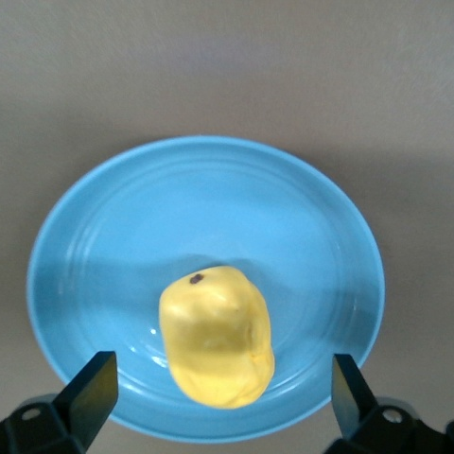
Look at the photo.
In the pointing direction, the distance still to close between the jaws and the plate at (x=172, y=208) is 43 mm.
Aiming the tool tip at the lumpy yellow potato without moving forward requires 7 mm left and 10 mm up.
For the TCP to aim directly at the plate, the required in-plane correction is 32 mm left and 66 mm up.
